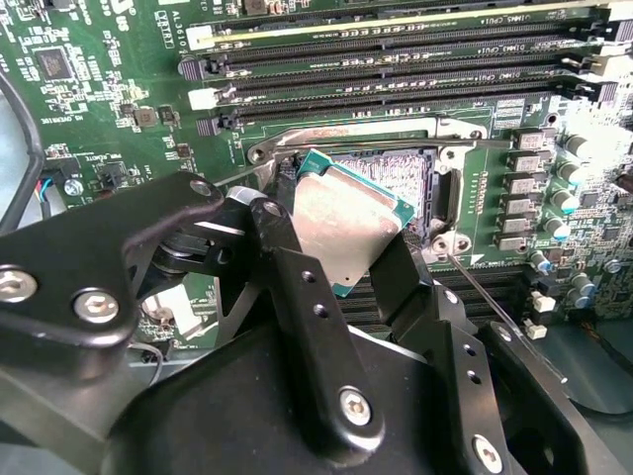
I need the depth offset of point (60, 134) relative to the cpu at (346, 212), please. -> Around 26 millimetres.
Quick one: how much further out is point (601, 349) than point (292, 305)? -> Around 131 millimetres.
How far into the scene is point (334, 102), counting from the camera? -> Around 156 millimetres.
What distance is point (461, 340) from the camera at? -> Around 95 millimetres.
Please determine how far apart the cpu at (346, 212) and point (572, 164) are. -> Around 109 millimetres.
farther from camera: point (525, 18) than point (572, 164)? -> No.
In the actual world, point (292, 305) is how far from point (461, 340)? -> Around 44 millimetres.
What distance separates point (60, 134) from point (525, 18)? -> Around 191 millimetres.
